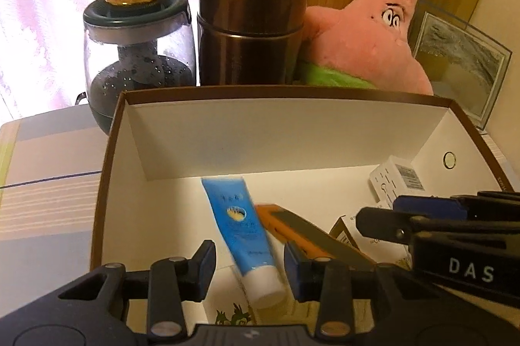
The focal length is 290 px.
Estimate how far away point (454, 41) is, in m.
0.359
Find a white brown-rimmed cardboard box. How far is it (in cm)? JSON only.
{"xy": [305, 148], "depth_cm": 29.0}
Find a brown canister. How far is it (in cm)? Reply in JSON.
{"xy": [251, 1], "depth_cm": 21.8}
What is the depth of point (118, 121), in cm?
19.2
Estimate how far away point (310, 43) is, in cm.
32.4
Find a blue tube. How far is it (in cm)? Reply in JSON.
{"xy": [242, 231], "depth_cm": 26.1}
